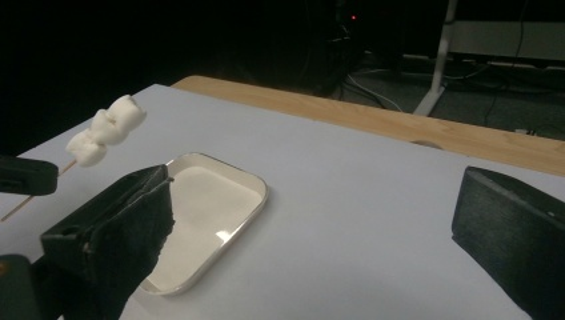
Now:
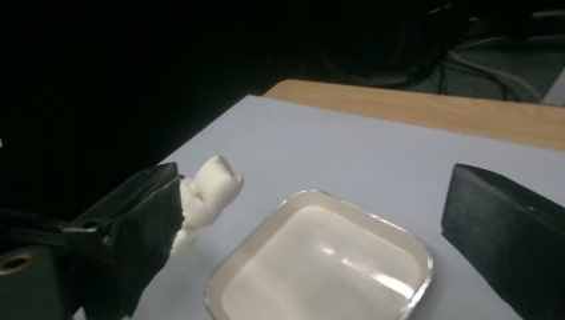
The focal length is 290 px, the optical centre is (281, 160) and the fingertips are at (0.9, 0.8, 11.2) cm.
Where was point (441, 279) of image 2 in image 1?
[273, 207]
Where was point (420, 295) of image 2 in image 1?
[252, 213]
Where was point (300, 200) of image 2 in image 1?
[184, 162]
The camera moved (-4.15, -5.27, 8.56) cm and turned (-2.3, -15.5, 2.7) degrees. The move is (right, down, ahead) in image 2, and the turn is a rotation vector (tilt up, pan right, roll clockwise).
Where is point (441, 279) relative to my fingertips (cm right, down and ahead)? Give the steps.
Match in image 1: (273, 207)
Lens distortion: small
Without the rotation = (273, 207) rotated by (2.3, 15.5, -2.7) degrees = (355, 195)
Disparity in x = 355 - 441 = -86 px
Pixels from centre = 355 - 281 = 74 px
Depth = (focal length * move right - pixels from centre * move ahead) / disparity = (290 * (-4.15) - 74 * 8.56) / (-86) = (-1203.5 - 633.44) / (-86) = -1836.94 / (-86) = 21.4 cm
Right of the camera: about 12.0 cm
Down from the camera: about 8.8 cm
From the fingertips = (right, down, depth) - fingertips = (12.0, 8.8, 21.4) - (0.9, 0.8, 11.2) = (11.1, 8.0, 10.2) cm
Between the fingers? no
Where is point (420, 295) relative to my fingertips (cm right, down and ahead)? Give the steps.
Match in image 1: (252, 213)
Lens distortion: small
Without the rotation = (252, 213) rotated by (2.3, 15.5, -2.7) degrees = (333, 201)
Disparity in y = 201 - 295 = -94 px
Pixels from centre = 201 - 160 = 41 px
Depth = (focal length * move down - pixels from centre * move ahead) / disparity = (290 * (-5.27) - 41 * 8.56) / (-94) = (-1528.3 - 350.96) / (-94) = -1879.26 / (-94) = 20.0 cm
Right of the camera = (x - centre x) * depth / focal length = (420 - 281) * 20.0 / 290 = 9.6 cm
Down from the camera = (y - centre y) * depth / focal length = (295 - 160) * 20.0 / 290 = 9.3 cm
From the fingertips = (right, down, depth) - fingertips = (9.6, 9.3, 20.0) - (0.9, 0.8, 11.2) = (8.7, 8.5, 8.8) cm
Between the fingers? no
